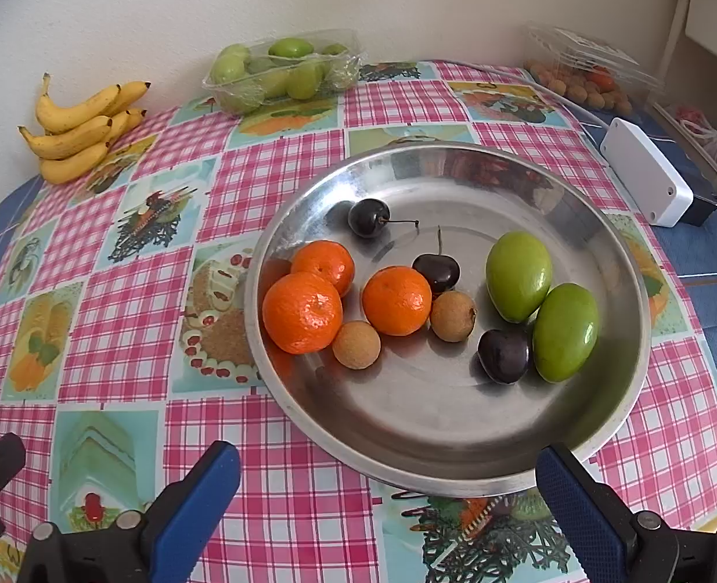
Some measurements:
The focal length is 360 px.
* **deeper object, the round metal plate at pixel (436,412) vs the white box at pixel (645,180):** white box
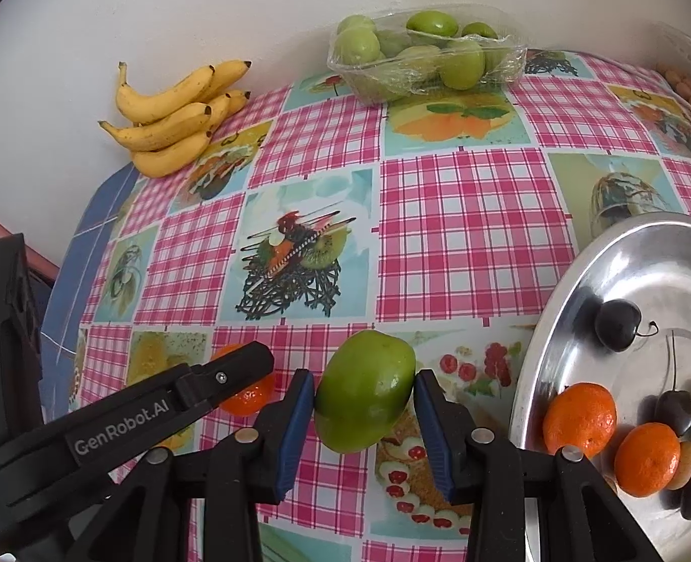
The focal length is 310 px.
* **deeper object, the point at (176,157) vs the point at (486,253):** point at (176,157)
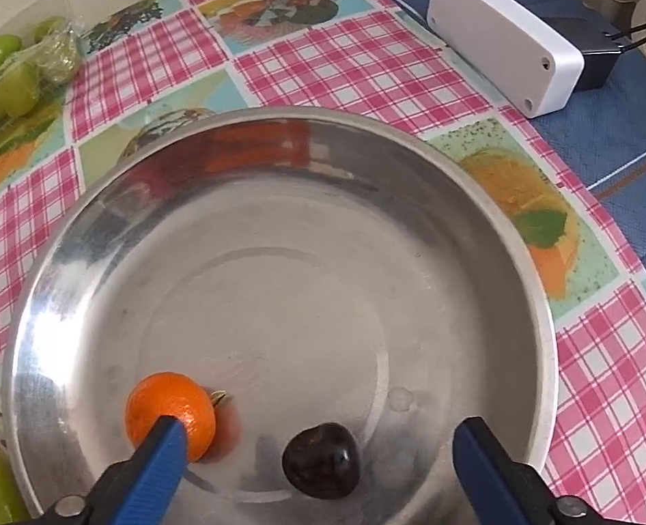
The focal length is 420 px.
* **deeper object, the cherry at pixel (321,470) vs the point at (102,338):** point at (102,338)
